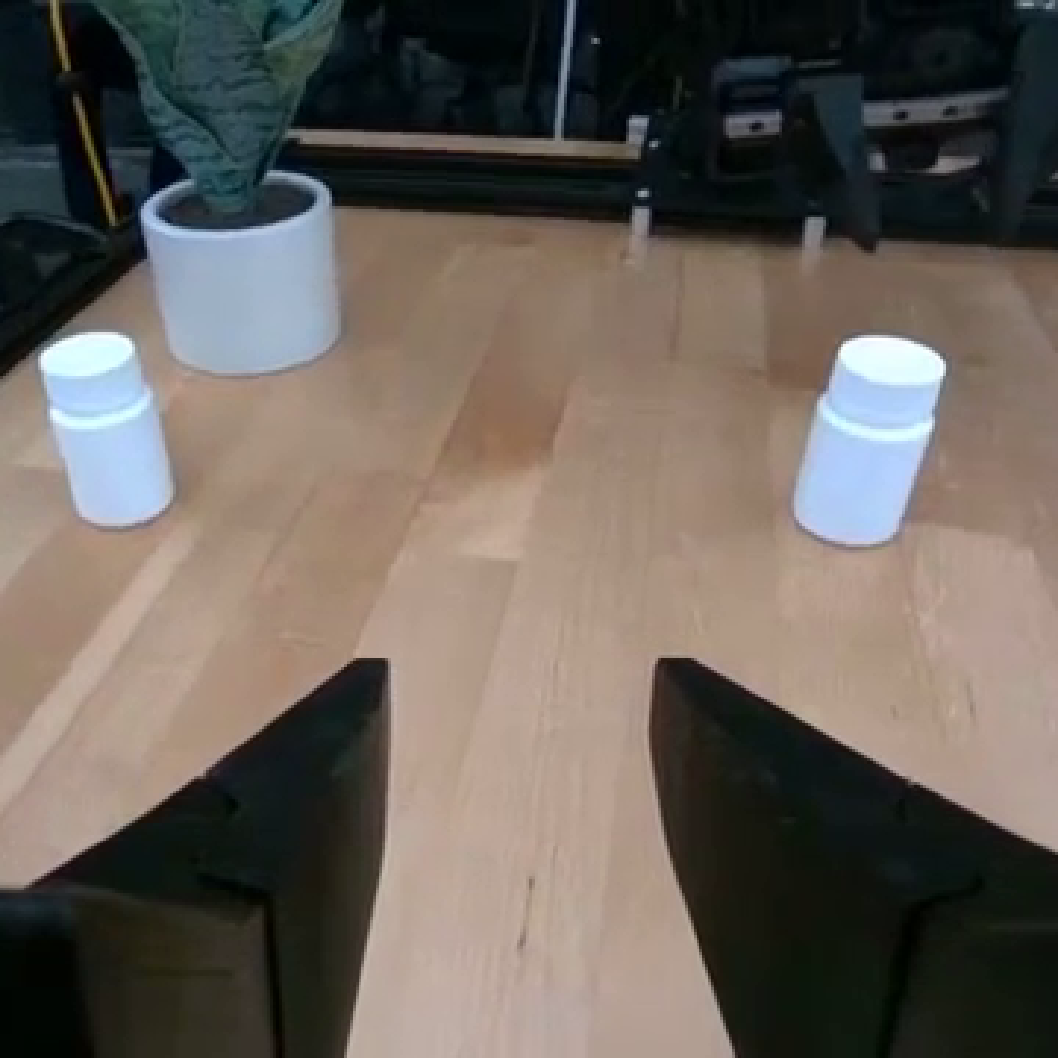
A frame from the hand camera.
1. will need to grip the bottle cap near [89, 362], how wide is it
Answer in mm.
Around 35 millimeters
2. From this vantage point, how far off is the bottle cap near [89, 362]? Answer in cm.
Around 34.9 centimeters
